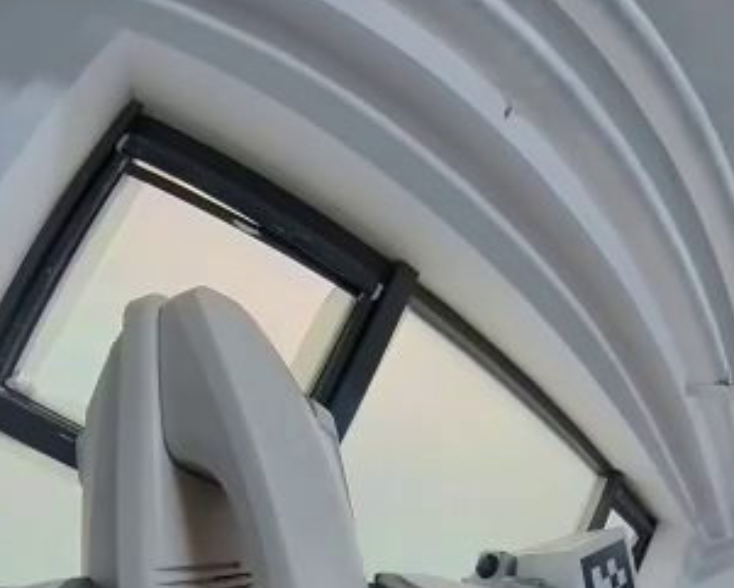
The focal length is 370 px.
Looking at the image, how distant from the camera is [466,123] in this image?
1002 millimetres

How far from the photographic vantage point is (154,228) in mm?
941

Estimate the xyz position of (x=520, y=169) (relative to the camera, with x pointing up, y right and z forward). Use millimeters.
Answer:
(342, 420, 1059)

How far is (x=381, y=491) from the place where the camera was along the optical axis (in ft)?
3.727

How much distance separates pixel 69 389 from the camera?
0.736 m

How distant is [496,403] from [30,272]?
1632 millimetres

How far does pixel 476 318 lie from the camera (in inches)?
52.56

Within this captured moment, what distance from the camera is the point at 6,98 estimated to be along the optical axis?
1.702ft

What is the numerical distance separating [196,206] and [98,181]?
0.276 meters

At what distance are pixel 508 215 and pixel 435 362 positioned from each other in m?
0.534

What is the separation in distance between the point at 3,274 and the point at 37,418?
37.4cm

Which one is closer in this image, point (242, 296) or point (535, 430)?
point (242, 296)

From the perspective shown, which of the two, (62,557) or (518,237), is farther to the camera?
(518,237)

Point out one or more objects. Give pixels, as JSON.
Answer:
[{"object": "handset", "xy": [198, 508]}]

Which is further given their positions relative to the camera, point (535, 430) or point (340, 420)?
point (535, 430)

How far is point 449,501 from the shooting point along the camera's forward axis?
1.284 m

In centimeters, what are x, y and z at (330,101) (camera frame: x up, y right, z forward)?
(45.8, -6.5, 88.6)

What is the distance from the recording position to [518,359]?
1.450 m
